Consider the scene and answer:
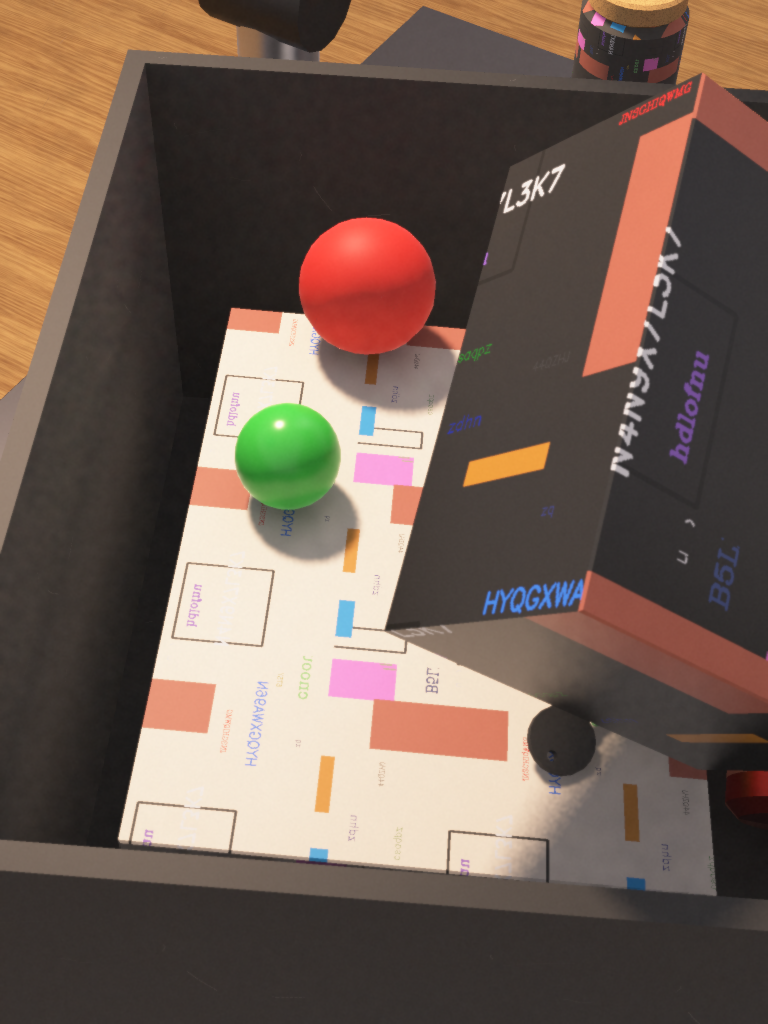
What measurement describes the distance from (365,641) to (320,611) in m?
0.022

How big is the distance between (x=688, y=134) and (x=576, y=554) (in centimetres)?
13.4

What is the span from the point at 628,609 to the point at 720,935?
0.330 ft

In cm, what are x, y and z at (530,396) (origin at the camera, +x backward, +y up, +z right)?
(-46.0, 3.5, 4.5)

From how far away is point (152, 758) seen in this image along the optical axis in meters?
0.534

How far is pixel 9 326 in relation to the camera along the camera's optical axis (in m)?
1.745

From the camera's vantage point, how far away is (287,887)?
0.430m

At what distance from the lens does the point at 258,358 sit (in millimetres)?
675

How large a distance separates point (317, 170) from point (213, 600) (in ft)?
0.789

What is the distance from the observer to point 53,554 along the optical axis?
0.575 metres

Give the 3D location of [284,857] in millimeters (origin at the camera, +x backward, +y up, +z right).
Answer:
(-512, -117, -34)

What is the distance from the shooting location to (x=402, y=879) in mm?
432

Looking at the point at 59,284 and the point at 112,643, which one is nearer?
the point at 59,284

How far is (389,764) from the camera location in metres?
0.538

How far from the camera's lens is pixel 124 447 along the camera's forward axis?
69.4cm

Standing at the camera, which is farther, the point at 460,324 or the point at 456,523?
the point at 460,324

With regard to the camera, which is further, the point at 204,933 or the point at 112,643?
the point at 112,643
